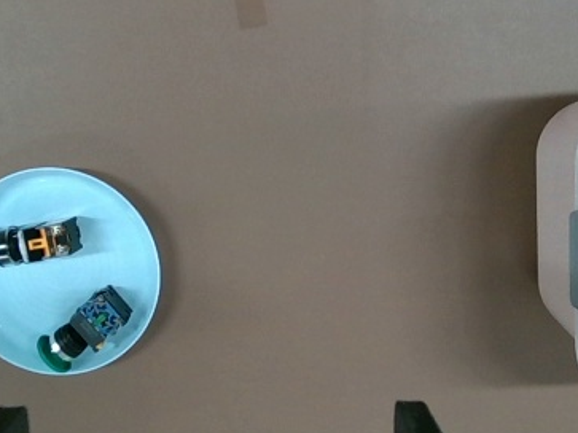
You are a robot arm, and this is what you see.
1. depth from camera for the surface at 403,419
14.6cm
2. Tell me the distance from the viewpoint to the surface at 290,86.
52.1cm
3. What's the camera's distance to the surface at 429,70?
52.1cm
